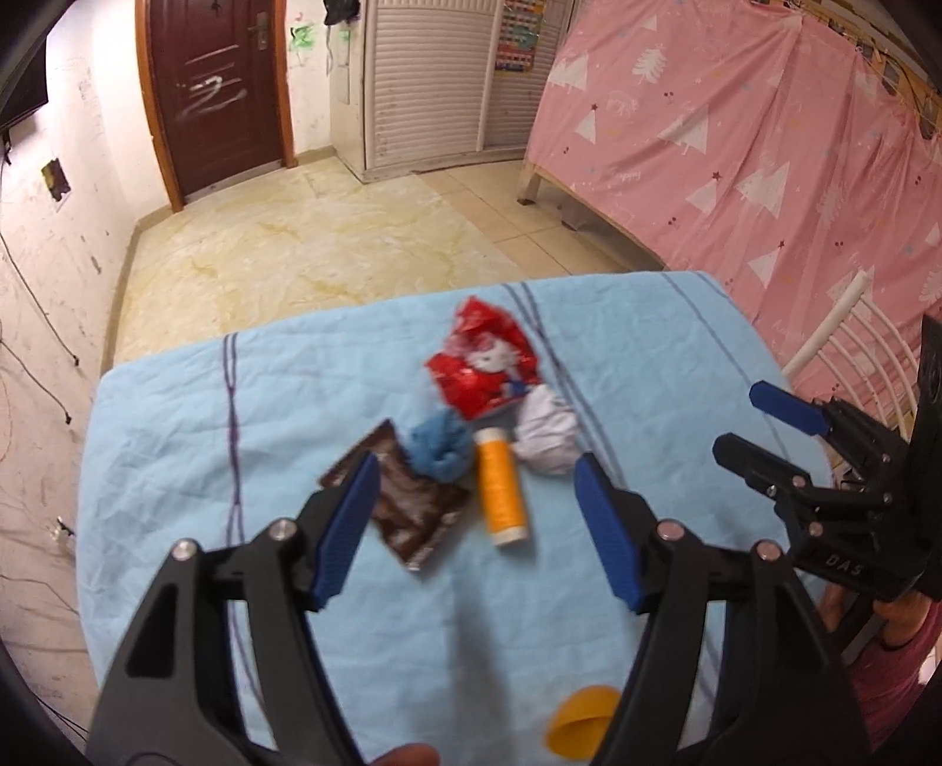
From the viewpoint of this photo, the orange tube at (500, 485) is 0.163 metres away.
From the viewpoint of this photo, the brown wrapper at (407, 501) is 0.154 metres away.
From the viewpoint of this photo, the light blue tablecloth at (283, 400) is 0.186 metres away.
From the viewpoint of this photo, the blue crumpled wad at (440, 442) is 0.156 metres away.
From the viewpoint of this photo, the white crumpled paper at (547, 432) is 0.172 metres away.
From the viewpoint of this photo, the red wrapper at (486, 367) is 0.180 metres away.
